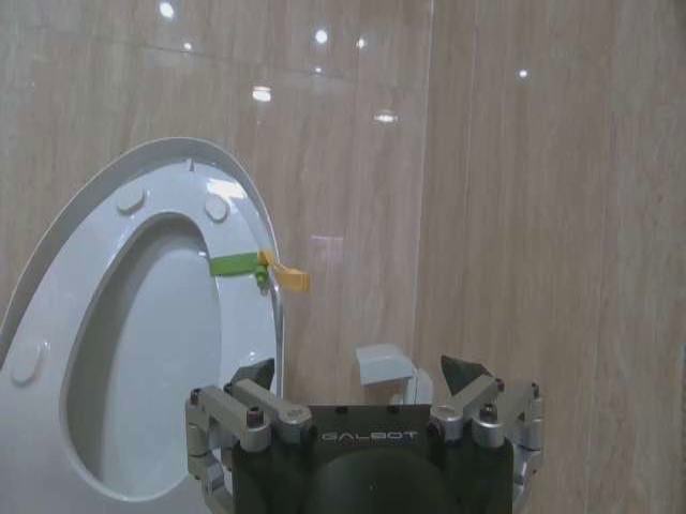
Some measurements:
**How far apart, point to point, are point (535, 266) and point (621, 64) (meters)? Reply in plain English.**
They're about 0.178 m apart.

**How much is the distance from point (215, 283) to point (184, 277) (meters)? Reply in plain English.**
Approximately 0.080 m.

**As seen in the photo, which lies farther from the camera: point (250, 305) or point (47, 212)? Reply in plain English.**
Point (47, 212) is deeper.

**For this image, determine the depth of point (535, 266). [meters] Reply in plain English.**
About 0.428 m from the camera.

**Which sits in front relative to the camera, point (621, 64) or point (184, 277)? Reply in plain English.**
The nearer one is point (621, 64).

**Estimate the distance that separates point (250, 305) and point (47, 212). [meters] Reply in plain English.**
Roughly 0.593 m in a straight line.

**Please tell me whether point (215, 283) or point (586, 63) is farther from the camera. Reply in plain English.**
Point (215, 283) sits farther back.

